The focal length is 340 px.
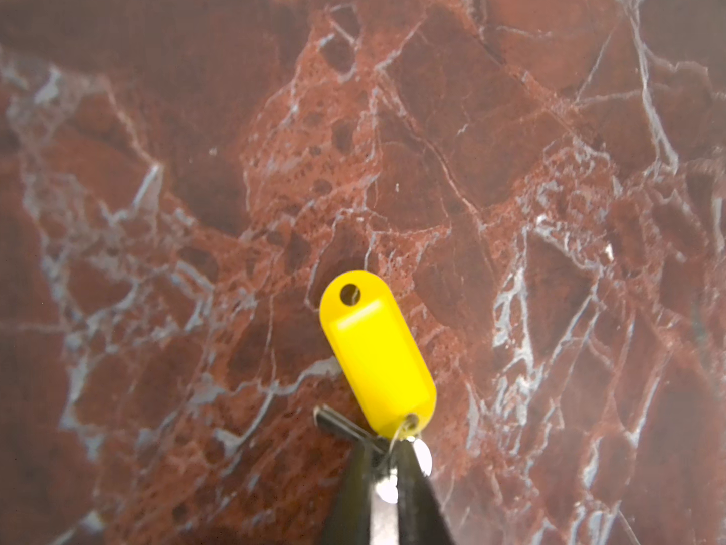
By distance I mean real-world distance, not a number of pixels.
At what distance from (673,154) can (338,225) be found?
0.600ft

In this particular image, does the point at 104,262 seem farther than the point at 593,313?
No

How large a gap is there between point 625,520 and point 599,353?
0.209 ft

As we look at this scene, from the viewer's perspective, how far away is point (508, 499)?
11.5 cm

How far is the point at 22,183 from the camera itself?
0.082 m

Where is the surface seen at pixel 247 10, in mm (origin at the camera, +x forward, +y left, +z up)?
(101, 33, 72)

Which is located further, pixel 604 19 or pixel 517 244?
pixel 604 19

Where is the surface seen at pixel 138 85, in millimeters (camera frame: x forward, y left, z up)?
(90, 57, 45)

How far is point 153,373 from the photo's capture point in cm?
8.6

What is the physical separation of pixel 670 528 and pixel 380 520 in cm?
14.0

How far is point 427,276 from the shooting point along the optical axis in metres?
0.112

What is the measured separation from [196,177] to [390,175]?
0.057 m

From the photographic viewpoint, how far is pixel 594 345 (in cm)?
13.4

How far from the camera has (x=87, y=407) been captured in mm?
82

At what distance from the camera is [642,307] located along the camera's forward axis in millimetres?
146

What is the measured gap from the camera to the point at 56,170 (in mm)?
84

